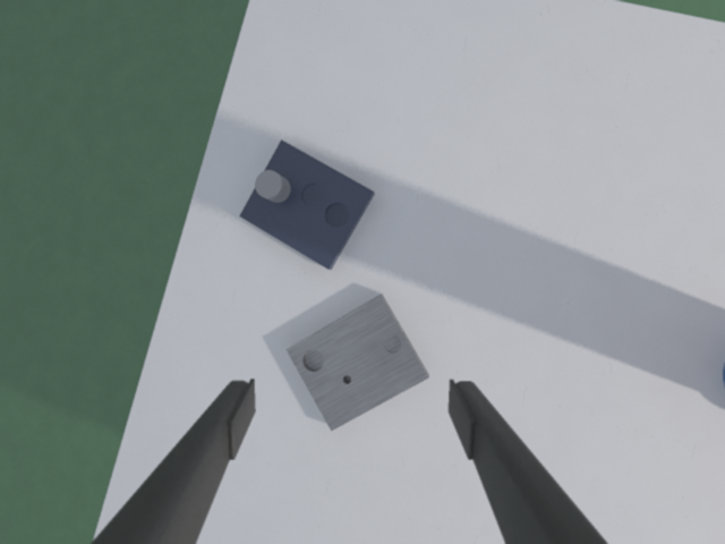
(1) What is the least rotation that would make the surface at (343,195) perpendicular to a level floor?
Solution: About 90°
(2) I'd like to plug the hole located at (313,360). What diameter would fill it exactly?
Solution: About 22 mm
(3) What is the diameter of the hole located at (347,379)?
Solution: About 9 mm
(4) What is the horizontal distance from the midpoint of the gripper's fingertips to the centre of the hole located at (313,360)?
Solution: About 116 mm
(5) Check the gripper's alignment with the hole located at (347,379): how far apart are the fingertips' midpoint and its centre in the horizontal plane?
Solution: About 101 mm
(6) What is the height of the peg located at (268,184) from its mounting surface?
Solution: About 27 mm
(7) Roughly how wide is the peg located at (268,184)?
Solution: About 27 mm
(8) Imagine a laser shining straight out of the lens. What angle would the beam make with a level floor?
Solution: About 81°
